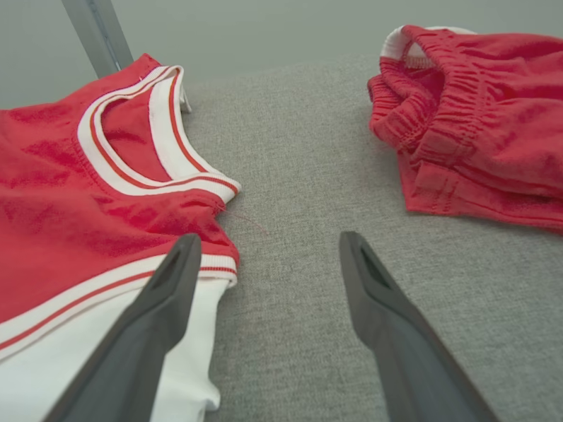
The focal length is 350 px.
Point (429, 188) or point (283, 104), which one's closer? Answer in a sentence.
Of point (429, 188) and point (283, 104), the one nearer the lens is point (429, 188).
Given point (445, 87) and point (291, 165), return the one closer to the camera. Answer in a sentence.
Out of point (445, 87) and point (291, 165), closest to the camera is point (445, 87).
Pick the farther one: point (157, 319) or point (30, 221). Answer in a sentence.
Between point (157, 319) and point (30, 221), the more distant from the lens is point (30, 221).
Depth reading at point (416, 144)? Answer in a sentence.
In this image, the depth of point (416, 144) is roughly 16.3 cm.
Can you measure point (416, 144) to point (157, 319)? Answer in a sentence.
A straight line from point (416, 144) to point (157, 319) would be 13.7 cm long.
